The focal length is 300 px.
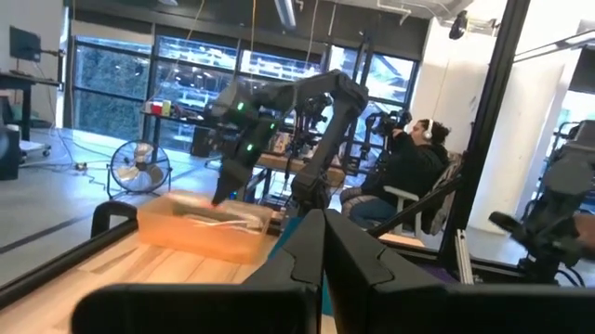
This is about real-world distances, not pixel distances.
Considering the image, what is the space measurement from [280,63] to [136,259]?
427.8 cm

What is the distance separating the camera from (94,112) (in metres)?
4.57

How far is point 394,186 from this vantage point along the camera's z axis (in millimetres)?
2200

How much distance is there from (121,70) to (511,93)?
562.3cm

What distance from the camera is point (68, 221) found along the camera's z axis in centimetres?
236.9

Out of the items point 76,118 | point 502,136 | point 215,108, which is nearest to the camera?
point 215,108

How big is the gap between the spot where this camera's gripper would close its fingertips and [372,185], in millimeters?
2306

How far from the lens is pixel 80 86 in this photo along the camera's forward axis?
4523mm

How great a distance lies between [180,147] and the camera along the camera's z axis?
449.4cm

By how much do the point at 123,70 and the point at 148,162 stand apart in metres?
2.08

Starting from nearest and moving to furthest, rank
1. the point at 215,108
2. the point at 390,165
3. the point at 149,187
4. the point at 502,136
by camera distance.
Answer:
the point at 215,108 < the point at 390,165 < the point at 149,187 < the point at 502,136

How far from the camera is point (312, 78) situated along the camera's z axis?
26.17 inches

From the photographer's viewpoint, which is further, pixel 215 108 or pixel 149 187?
pixel 149 187

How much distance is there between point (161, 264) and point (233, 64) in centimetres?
435.2

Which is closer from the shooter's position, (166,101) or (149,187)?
(149,187)

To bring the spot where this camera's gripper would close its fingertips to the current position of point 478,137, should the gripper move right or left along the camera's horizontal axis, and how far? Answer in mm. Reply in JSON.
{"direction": "right", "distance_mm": 404}

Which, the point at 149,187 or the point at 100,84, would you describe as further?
the point at 100,84

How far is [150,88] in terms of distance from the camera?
4.53 m

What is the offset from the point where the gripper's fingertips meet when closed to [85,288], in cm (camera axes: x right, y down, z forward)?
(-32.3, 15.5, 32.7)

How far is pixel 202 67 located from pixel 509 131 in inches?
175.97

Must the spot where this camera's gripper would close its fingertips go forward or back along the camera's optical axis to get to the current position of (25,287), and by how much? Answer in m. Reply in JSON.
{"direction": "forward", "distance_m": 0.293}

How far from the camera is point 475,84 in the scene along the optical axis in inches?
172.50

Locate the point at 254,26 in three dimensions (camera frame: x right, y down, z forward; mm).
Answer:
(-659, -2101, 4380)

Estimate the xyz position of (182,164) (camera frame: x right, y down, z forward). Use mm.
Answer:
(-1796, -81, 4627)

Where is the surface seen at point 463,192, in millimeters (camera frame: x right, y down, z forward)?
(391, 54, 714)

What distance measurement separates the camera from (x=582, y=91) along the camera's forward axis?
4.10 meters

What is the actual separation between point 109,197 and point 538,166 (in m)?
5.30
